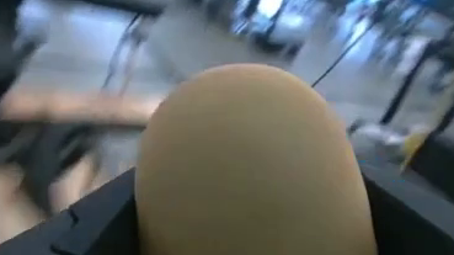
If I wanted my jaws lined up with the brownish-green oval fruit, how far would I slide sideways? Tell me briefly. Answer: Approximately 0.4cm left.
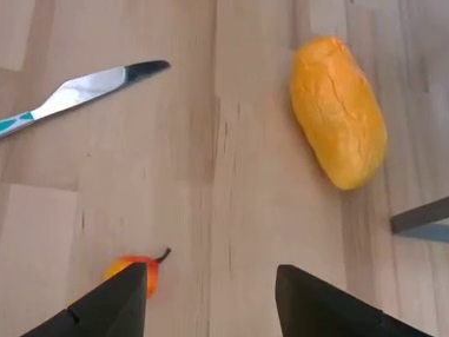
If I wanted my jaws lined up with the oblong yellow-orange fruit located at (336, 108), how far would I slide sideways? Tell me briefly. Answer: Approximately 10.0cm right.
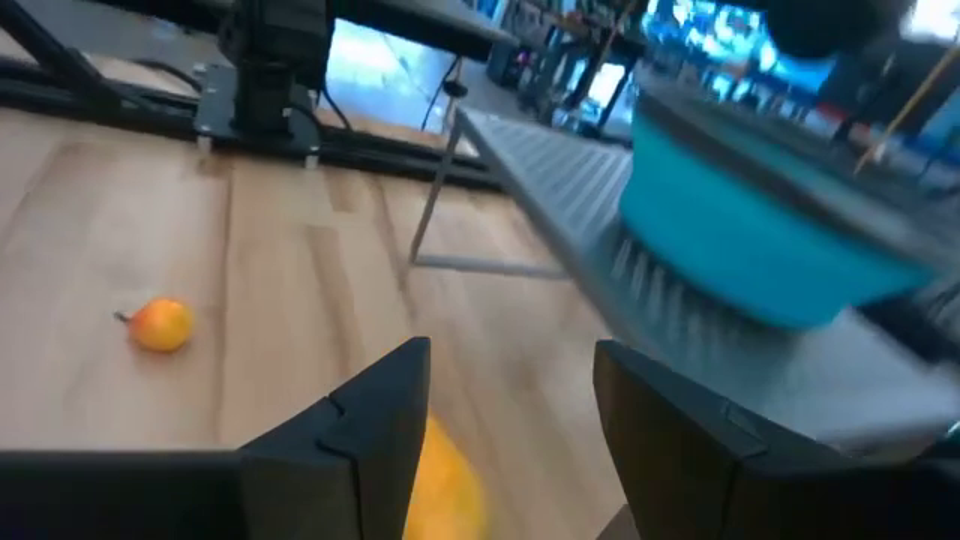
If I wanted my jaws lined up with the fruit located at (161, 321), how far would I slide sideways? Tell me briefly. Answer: Approximately 19.9cm left.
